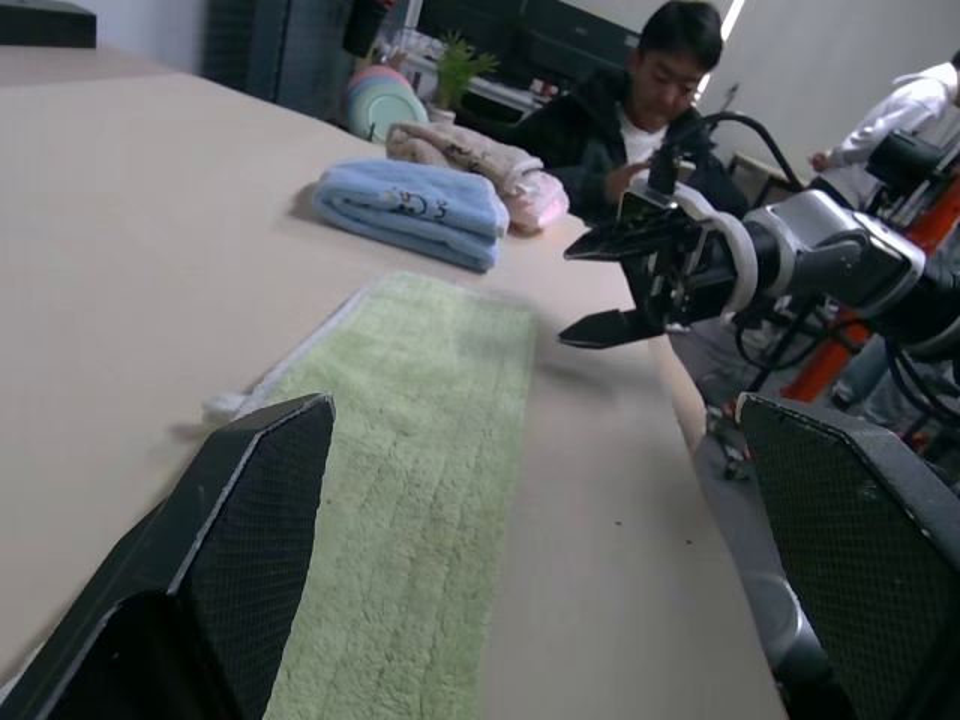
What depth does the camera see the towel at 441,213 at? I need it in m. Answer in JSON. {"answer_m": 0.487}
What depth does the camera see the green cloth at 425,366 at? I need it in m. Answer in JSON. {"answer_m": 0.329}
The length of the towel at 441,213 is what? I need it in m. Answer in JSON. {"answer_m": 0.155}
